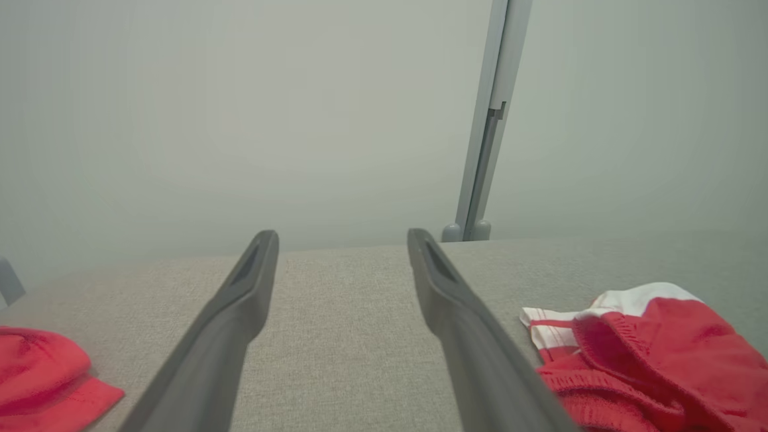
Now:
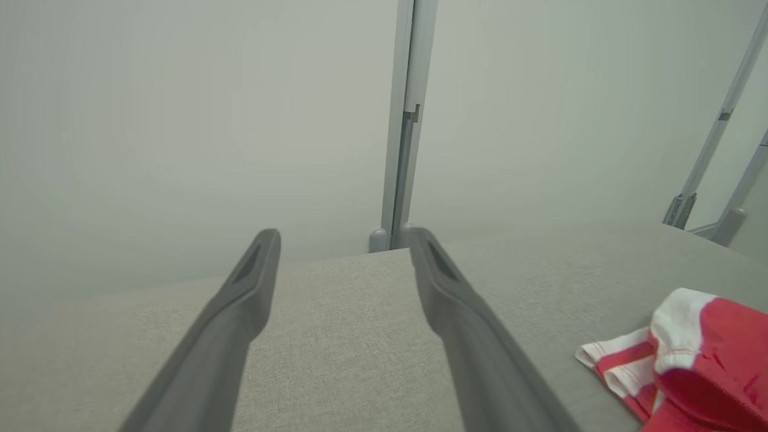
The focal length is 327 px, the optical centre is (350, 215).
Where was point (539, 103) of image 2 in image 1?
[635, 103]
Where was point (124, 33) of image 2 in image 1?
[245, 35]
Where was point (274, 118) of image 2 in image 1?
[365, 112]
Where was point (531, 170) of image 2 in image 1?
[620, 174]
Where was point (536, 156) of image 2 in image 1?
[627, 159]
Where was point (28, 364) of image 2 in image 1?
[179, 300]
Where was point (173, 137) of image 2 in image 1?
[277, 127]
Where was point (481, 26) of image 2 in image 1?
[576, 24]
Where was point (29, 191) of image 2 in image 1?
[159, 167]
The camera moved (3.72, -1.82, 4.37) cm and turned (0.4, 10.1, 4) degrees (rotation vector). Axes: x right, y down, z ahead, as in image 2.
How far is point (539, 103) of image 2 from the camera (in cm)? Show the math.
Same point in image 1: (635, 103)
Lens distortion: too large to triangulate
Depth ≈ 69.8 cm
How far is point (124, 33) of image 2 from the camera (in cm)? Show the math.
Same point in image 1: (245, 35)
Lens distortion: too large to triangulate
Depth ≈ 43.7 cm
